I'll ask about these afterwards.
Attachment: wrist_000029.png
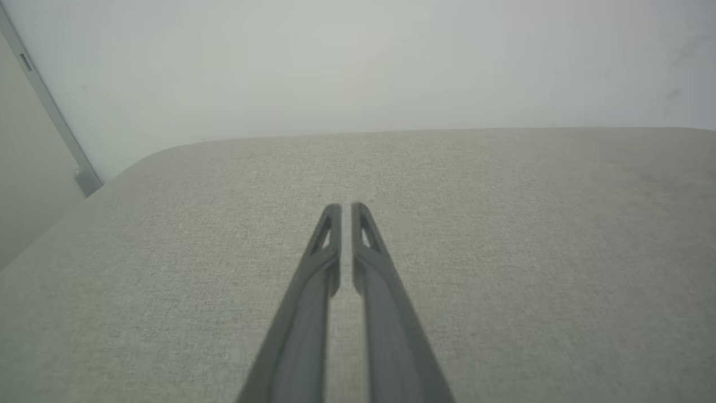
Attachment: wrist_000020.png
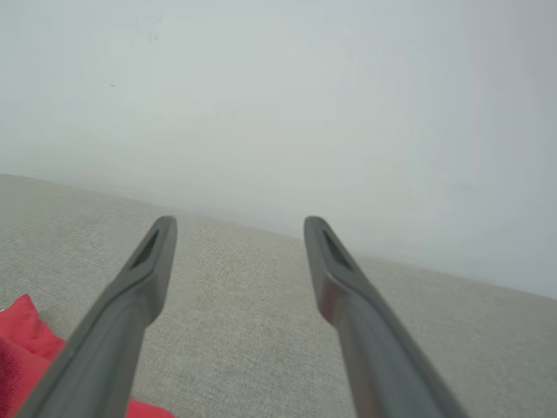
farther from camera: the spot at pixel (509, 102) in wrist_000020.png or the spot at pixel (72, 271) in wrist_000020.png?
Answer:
spot at pixel (509, 102) in wrist_000020.png
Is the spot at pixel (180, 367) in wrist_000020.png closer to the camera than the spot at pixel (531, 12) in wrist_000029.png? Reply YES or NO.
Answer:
YES
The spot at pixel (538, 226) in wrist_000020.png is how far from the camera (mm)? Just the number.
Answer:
529
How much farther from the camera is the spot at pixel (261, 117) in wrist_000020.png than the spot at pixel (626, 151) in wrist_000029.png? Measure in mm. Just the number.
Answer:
193
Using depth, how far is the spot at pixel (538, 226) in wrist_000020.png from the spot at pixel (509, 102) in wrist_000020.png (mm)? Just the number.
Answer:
195
